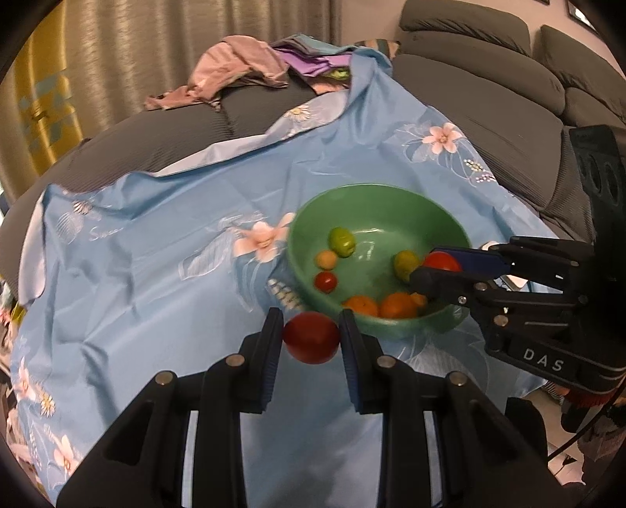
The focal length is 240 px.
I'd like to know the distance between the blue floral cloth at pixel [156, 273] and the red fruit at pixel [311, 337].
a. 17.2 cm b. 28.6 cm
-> b.
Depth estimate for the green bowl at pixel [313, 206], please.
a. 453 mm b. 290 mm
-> b.
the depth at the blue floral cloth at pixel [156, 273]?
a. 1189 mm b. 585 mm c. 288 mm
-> c.
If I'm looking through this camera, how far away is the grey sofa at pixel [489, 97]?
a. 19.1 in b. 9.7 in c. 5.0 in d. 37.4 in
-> a.
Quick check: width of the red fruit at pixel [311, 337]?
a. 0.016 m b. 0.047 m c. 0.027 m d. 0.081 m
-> c.
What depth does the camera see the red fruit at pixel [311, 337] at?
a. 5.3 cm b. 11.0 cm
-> b.
